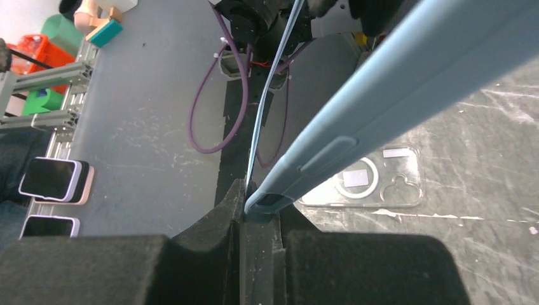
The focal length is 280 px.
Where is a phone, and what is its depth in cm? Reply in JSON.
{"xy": [51, 177], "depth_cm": 52.8}
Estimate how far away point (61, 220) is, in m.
0.517
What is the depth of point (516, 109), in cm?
30.6
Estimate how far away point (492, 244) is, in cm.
28.1
